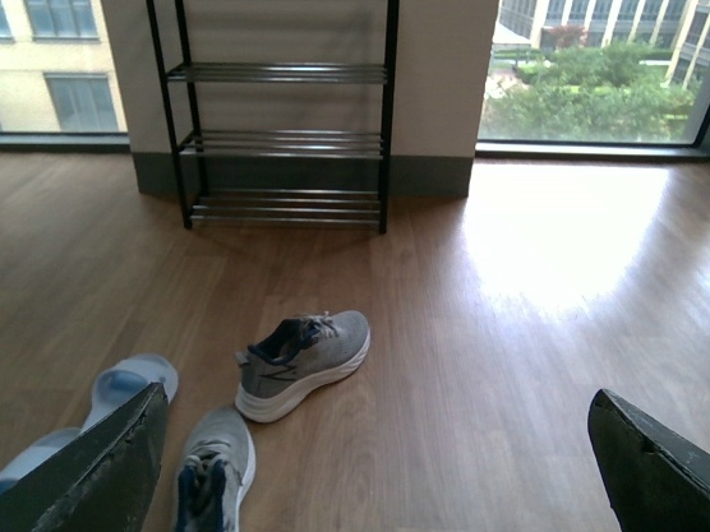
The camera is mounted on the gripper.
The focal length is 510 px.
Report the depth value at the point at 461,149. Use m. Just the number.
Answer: 1.329
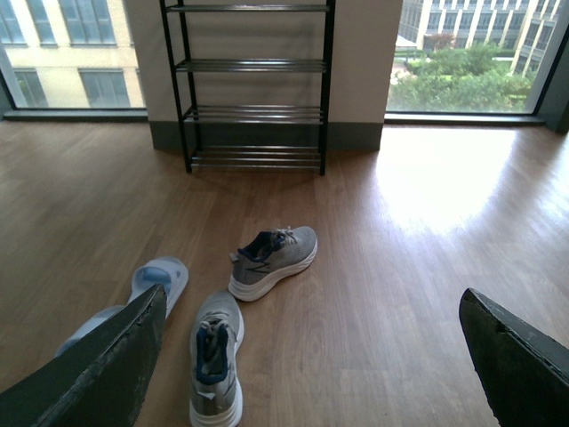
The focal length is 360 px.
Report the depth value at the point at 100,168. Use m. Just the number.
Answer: 1.268
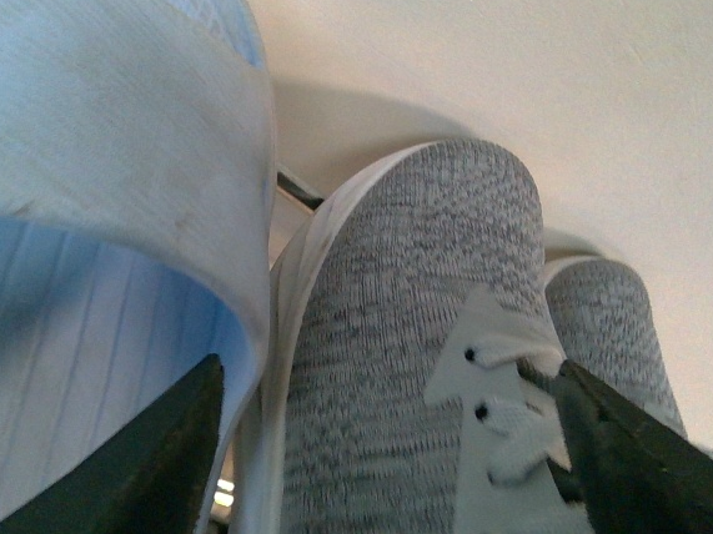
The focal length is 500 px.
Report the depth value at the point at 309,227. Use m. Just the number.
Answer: 0.151
